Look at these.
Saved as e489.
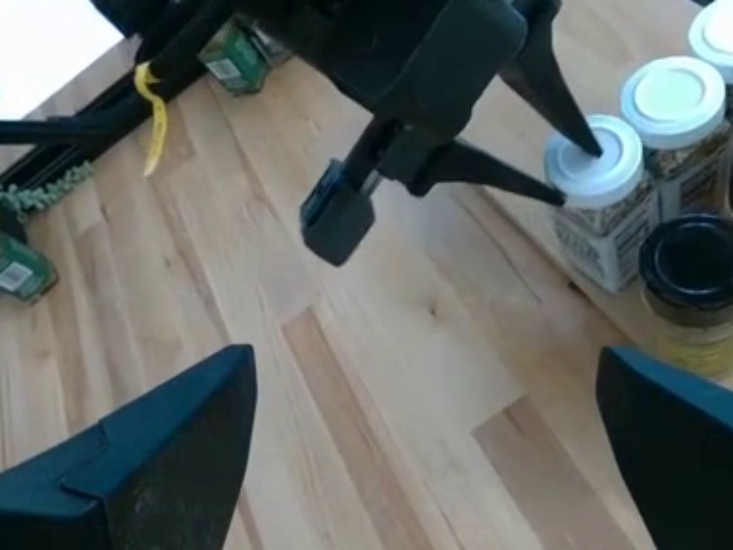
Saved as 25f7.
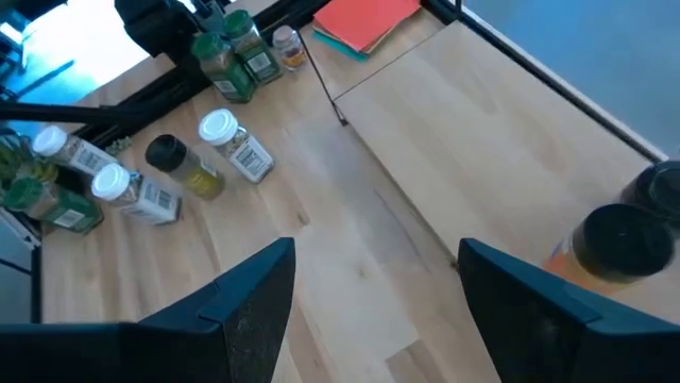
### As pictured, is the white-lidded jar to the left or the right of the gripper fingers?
Left

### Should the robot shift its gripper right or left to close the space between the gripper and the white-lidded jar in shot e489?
Right

